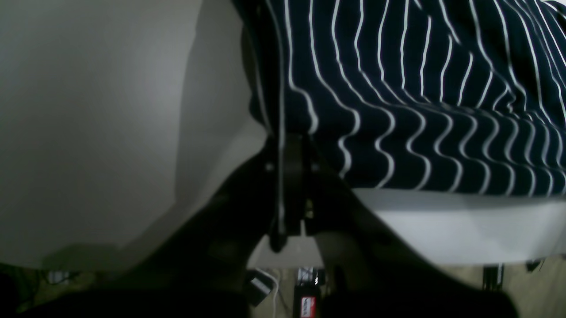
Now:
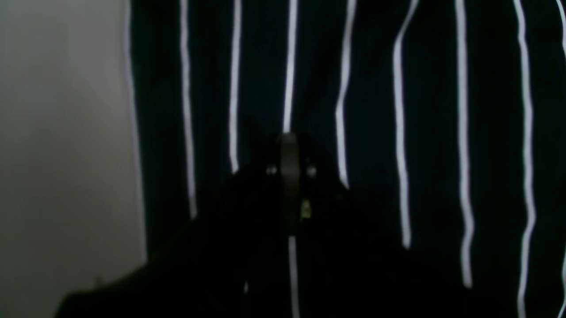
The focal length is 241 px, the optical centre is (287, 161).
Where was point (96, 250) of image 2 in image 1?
[125, 158]
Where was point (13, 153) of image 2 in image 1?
[73, 74]
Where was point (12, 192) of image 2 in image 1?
[58, 103]
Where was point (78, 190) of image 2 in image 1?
[124, 112]
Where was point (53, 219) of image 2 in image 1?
[92, 130]
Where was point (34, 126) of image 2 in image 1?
[102, 60]
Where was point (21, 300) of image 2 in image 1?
[24, 198]
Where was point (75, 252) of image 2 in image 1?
[104, 158]
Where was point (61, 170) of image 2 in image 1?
[114, 95]
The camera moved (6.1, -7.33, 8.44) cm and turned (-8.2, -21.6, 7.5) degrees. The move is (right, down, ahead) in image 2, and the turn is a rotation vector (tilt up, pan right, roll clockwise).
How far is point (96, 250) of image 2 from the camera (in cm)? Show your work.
Match in image 1: (125, 158)
Lens distortion: small
With the camera's turn undone = (125, 158) rotated by (8.2, 21.6, -7.5) degrees = (232, 139)
Parallax in x = 232 - 96 = 136 px
Pixels from centre = 232 - 287 = -55 px
Depth = (focal length * move right - pixels from centre * move ahead) / parallax = (241 * 6.1 - (-55) * 8.44) / 136 = (1470.1 - (-464.2)) / 136 = 1934.3 / 136 = 14.2 cm
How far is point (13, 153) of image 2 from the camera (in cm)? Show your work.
Match in image 1: (73, 74)
Lens distortion: too large to triangulate
Estimated depth ≈ 13.5 cm
